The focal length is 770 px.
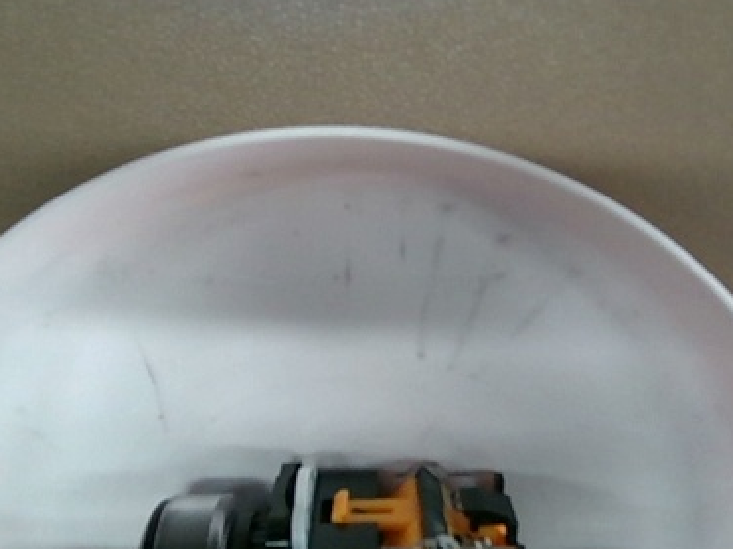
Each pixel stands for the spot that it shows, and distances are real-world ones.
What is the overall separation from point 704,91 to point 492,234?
46 millimetres

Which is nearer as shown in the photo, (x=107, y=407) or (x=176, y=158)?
(x=176, y=158)

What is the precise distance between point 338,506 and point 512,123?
0.075 m

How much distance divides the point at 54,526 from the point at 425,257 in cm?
9.5

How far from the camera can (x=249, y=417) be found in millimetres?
152

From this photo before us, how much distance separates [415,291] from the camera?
144 millimetres

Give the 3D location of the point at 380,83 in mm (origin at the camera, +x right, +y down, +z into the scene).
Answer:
(3, -34, 140)

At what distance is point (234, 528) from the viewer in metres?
0.132

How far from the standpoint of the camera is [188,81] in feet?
0.464

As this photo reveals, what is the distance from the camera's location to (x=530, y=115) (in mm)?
140

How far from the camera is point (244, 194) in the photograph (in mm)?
139

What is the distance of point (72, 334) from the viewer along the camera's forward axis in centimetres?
14.8

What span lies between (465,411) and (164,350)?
6.0cm

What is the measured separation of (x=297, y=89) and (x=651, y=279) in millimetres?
72

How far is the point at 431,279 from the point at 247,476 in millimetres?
55

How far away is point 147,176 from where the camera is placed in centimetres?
12.7

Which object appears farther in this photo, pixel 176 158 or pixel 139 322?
pixel 139 322

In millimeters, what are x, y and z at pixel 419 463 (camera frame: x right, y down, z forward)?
(11, 38, 151)

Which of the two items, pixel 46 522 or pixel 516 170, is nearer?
pixel 516 170

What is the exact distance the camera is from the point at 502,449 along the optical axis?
151mm

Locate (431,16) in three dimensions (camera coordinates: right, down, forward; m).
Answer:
(0.012, -0.045, 0.137)
